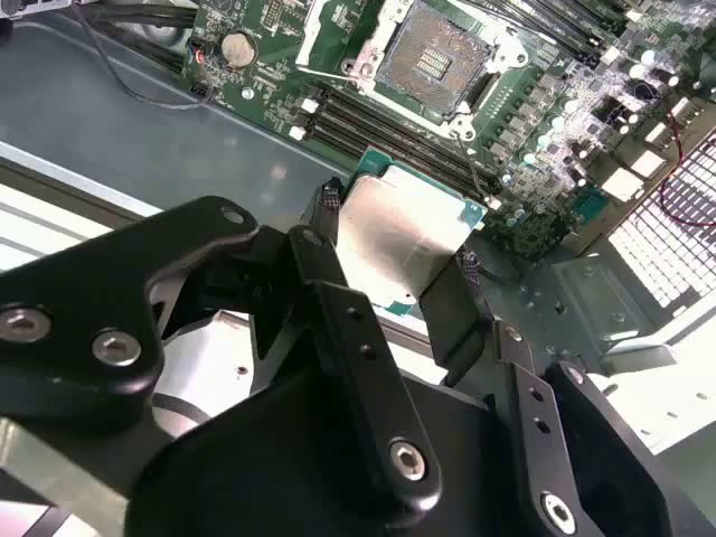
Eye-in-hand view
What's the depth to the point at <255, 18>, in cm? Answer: Roughly 27.0 cm from the viewpoint.
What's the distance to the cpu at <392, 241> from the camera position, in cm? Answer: I'd estimate 15.5 cm.
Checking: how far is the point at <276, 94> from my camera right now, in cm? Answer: Somewhere near 29.6 cm.
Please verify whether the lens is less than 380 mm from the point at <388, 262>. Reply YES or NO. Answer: YES
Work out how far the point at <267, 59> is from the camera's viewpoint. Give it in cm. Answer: That's 28.3 cm.
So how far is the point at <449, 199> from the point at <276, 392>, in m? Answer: I get 0.099 m.
